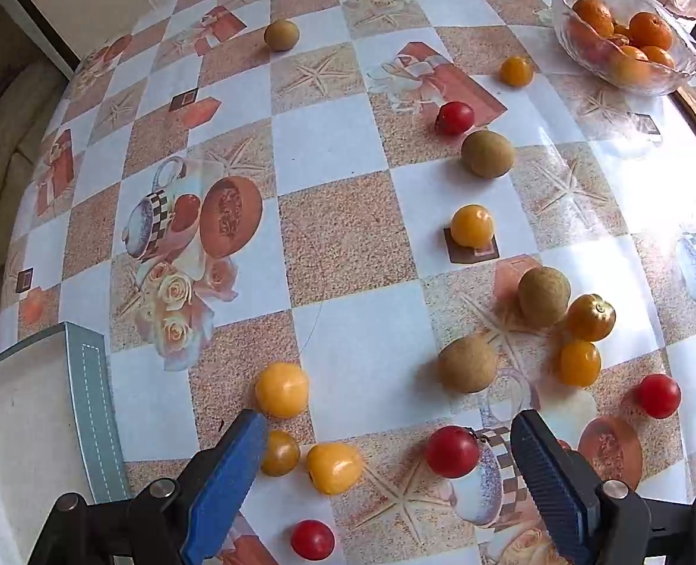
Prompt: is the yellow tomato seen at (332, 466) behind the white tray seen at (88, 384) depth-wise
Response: no

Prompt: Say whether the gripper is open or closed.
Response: The gripper is open.

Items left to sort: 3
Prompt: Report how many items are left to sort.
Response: There are 3 items left to sort.

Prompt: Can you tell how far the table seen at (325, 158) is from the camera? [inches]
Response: 8.1 inches

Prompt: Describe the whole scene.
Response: A table with a checked, patterned covering has small red, yellow and brownish round produce scattered across it. A clear bowl of orange fruit sits in the top right corner, and part of a pale container with a blue-grey rim shows at the left. Two dark gripper fingers with blue pads reach in from the bottom.

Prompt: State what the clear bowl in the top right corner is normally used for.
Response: Holding or serving food.

